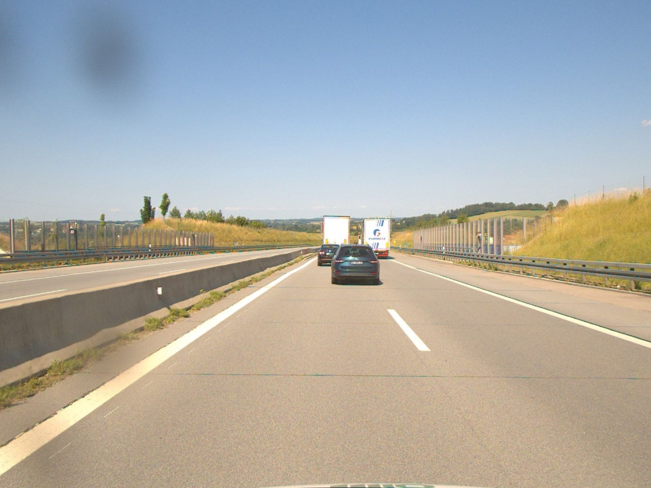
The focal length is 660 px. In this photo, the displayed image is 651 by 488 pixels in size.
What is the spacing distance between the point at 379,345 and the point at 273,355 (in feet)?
5.89

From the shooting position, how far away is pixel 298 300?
57.7ft

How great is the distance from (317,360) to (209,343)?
2.19 meters

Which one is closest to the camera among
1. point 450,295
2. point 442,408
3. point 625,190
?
point 442,408

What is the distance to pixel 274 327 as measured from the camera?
11794 millimetres

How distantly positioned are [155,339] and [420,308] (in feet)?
22.9

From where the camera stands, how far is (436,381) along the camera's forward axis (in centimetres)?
727

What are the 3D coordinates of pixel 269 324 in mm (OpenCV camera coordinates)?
(-1051, 1442, 12358)

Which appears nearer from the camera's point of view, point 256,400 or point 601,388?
point 256,400

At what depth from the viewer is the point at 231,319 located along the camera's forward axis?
1299 cm

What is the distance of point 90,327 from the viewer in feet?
30.5

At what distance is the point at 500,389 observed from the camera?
6879 mm

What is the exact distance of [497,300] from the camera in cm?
1775

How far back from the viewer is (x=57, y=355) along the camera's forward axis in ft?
26.2

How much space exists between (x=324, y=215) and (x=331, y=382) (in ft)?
184

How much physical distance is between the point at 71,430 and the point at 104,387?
148 cm

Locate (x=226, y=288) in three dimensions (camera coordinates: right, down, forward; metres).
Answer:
(-2.98, 1.26, 19.87)

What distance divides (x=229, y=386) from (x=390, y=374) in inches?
74.2

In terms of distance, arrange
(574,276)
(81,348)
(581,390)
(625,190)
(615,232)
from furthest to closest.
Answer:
(625,190) > (615,232) > (574,276) > (81,348) > (581,390)

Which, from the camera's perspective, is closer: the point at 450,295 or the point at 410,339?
the point at 410,339

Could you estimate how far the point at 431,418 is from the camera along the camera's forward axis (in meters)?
5.74

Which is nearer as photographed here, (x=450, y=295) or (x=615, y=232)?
(x=450, y=295)

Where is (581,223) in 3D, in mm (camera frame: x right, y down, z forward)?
(15020, -1115, 38069)
